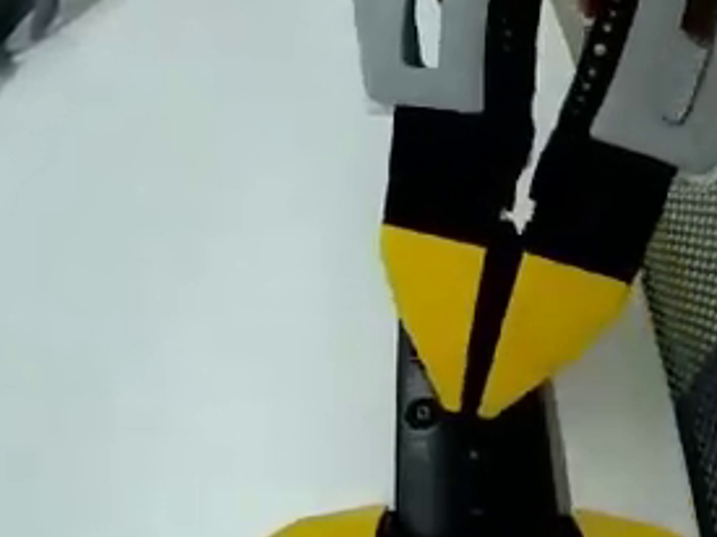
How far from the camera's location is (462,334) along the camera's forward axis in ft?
0.339

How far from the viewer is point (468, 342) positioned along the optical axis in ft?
0.342

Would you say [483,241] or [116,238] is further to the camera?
[116,238]

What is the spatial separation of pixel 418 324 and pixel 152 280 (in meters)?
0.130

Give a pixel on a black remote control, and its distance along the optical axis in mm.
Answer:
(475, 480), 108 mm

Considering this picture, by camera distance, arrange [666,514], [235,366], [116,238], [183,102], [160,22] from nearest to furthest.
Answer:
1. [666,514]
2. [235,366]
3. [116,238]
4. [183,102]
5. [160,22]

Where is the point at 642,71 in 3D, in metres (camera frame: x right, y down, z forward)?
(0.042, -0.030, 0.071)

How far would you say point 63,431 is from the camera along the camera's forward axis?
16.4cm

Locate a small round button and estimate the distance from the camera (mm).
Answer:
(421, 410), 127 mm

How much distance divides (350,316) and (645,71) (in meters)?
0.120

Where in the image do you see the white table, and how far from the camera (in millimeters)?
(43, 353), 187 millimeters

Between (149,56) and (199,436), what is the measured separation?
0.897 ft

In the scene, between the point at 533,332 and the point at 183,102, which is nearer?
the point at 533,332

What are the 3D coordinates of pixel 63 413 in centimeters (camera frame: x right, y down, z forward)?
(-10.5, 5.0, 16.9)

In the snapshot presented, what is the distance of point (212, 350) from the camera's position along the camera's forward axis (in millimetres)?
174

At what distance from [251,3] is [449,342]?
335 mm

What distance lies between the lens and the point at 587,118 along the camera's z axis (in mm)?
78

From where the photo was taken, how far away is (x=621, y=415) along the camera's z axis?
0.134 metres

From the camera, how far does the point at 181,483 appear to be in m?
0.147

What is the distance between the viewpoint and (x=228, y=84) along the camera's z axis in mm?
283
